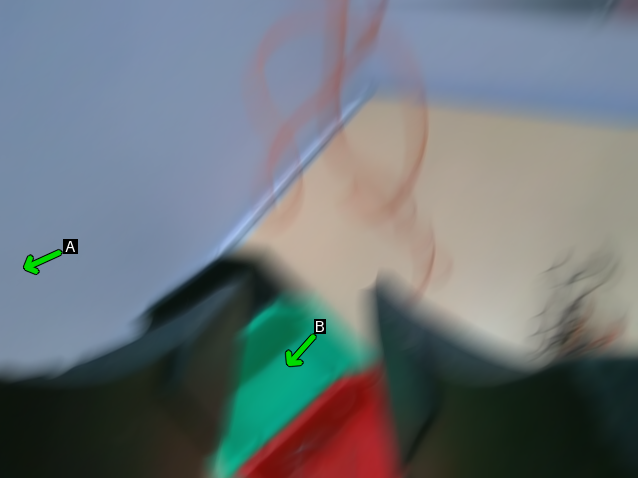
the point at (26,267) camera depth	417 millimeters
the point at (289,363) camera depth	481 millimeters
